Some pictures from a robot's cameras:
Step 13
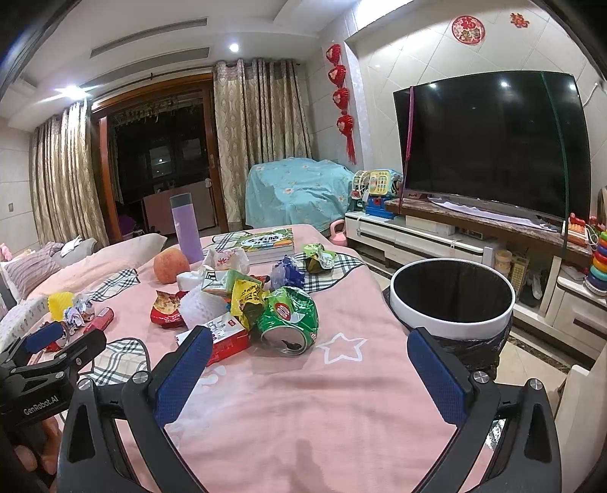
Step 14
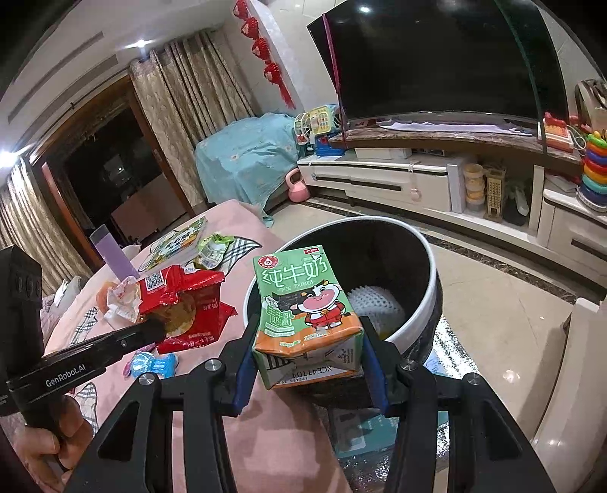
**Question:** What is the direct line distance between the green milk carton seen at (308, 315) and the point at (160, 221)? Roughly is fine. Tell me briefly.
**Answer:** That's roughly 4.08 m.

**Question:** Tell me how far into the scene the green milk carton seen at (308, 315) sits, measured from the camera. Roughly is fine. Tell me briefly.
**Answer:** Looks like 0.10 m.

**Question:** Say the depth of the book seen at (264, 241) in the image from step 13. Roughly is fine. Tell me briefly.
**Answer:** Depth: 0.61 m.

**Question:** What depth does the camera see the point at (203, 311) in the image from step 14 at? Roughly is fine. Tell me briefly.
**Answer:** About 0.16 m.

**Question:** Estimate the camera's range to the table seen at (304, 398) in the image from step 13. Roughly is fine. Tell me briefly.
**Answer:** Somewhere near 0.19 m.

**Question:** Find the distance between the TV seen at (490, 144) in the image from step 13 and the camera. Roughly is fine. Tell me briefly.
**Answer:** The depth is 0.79 m.

